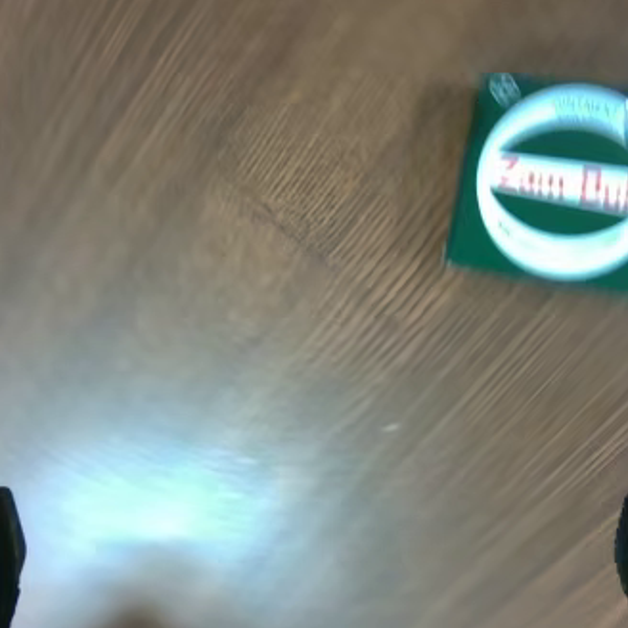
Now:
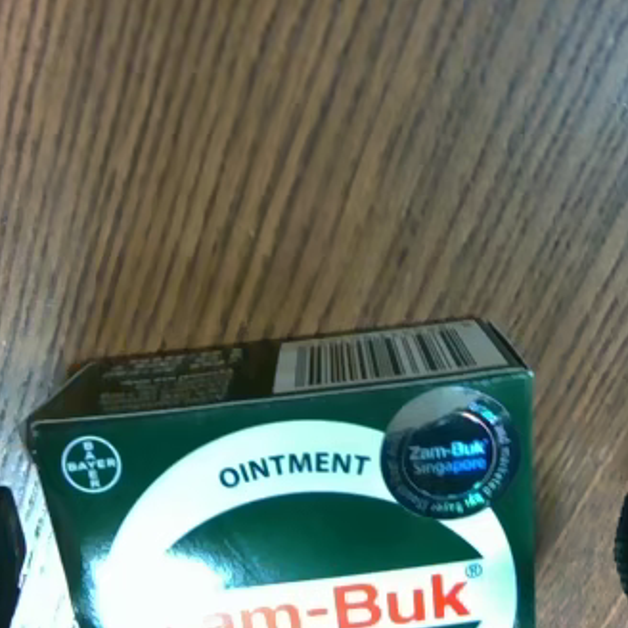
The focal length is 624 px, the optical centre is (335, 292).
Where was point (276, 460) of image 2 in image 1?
[579, 100]
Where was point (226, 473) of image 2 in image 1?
[556, 101]
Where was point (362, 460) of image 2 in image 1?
[616, 109]
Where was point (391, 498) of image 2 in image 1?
[624, 134]
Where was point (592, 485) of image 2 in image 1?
out of view
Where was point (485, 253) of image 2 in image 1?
out of view
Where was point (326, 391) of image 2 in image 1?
[610, 82]
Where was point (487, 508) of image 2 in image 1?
out of view
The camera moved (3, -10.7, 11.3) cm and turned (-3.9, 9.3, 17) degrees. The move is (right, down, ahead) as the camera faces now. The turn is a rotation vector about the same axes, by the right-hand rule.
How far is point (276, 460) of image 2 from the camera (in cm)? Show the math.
Match in image 1: (579, 100)
Lens distortion: small
Without the rotation = (579, 100) rotated by (3.9, -9.3, -17) degrees = (404, 14)
Disparity in y = 14 − 460 = -446 px
Pixels from centre = 14 − 292 = -278 px
Depth = (focal length × move down − pixels from centre × move ahead) / disparity = (624 × (-10.7) − (-278) × 11.3) / (-446) = (-6676.8 − (-3141.4)) / (-446) = -3535.4 / (-446) = 7.9 cm
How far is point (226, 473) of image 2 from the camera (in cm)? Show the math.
Match in image 1: (556, 101)
Lens distortion: small
Without the rotation = (556, 101) rotated by (3.9, -9.3, -17) degrees = (383, 20)
Disparity in y = 20 − 473 = -453 px
Pixels from centre = 20 − 292 = -272 px
Depth = (focal length × move down − pixels from centre × move ahead) / disparity = (624 × (-10.7) − (-272) × 11.3) / (-453) = (-6676.8 − (-3073.6)) / (-453) = -3603.2 / (-453) = 8.0 cm
